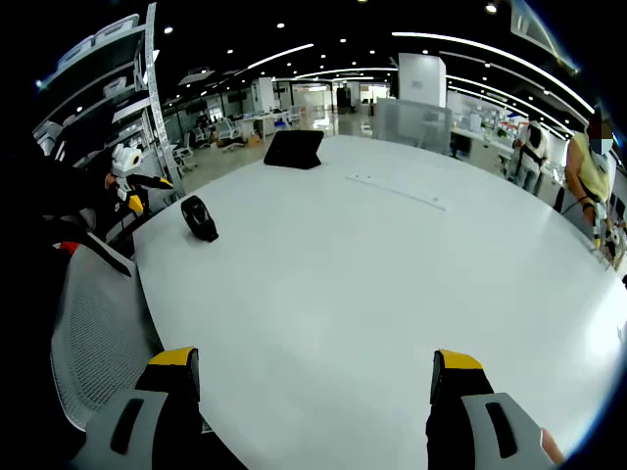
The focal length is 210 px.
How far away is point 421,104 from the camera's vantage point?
0.84 m

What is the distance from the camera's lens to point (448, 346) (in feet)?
0.64

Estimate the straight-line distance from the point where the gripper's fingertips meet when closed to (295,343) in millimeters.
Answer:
116

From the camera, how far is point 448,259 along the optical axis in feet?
0.97

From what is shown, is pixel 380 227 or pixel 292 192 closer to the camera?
pixel 380 227

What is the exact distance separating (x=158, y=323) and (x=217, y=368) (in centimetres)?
14.2

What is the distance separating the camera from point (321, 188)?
504 mm

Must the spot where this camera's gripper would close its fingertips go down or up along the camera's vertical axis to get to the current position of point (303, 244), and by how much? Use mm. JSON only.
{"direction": "up", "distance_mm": 70}

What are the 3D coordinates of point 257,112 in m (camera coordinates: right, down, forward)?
(-1.548, -3.679, 4.538)

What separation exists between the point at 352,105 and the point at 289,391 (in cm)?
619.2

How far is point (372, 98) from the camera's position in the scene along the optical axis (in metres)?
4.34

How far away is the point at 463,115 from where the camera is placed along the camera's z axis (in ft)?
8.28

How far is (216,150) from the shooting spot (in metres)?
3.85

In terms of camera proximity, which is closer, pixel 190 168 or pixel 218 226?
pixel 218 226

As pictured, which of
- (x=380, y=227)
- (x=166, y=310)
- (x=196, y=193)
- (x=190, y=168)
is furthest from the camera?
(x=190, y=168)

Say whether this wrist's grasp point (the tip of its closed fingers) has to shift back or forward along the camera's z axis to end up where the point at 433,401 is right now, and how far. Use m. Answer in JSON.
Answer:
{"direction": "back", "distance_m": 0.059}

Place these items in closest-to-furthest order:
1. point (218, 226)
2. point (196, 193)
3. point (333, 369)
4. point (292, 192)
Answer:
point (333, 369) → point (218, 226) → point (292, 192) → point (196, 193)

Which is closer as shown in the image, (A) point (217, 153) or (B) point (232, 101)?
(A) point (217, 153)

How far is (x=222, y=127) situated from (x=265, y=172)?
15.044 ft

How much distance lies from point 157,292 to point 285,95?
6.21 m

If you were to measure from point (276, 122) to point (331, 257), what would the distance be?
16.041 feet

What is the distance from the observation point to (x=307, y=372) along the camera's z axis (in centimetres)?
19.8

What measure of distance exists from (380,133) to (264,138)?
146.27 inches

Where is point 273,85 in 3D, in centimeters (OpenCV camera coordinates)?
(-116.4, -463.8, 446.1)

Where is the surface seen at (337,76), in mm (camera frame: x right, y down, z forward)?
(651, -4976, 4442)

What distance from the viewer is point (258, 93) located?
4340 millimetres

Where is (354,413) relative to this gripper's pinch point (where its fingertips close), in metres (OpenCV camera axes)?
(0.035, 0.104, 0.033)
